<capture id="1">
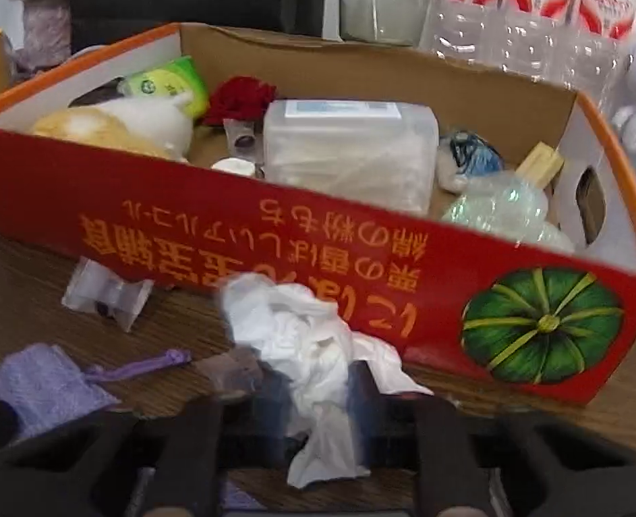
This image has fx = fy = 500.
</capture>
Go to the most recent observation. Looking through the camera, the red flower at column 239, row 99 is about 35.4 centimetres away.
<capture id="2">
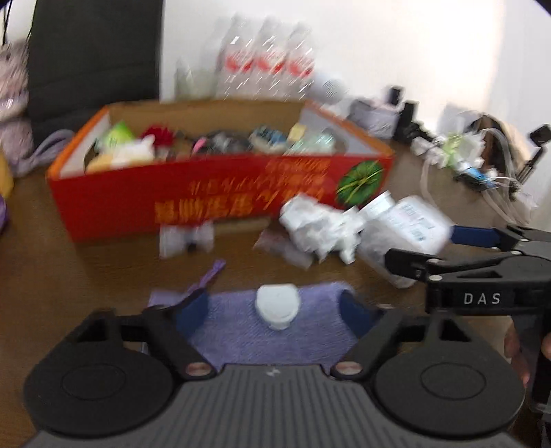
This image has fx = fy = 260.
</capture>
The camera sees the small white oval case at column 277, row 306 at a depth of 15.5 centimetres.
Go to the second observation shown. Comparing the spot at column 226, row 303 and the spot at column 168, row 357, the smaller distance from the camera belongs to the spot at column 168, row 357.
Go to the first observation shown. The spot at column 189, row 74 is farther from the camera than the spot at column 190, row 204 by 17.3 centimetres.
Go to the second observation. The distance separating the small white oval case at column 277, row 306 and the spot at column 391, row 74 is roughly 67.0 centimetres.
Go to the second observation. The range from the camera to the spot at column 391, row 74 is 53.8 centimetres.
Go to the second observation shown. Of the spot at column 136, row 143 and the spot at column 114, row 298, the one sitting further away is the spot at column 136, row 143.
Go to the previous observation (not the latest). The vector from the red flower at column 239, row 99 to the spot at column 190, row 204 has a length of 19.1 centimetres.
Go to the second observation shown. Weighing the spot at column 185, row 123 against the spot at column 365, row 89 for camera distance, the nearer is the spot at column 185, row 123.
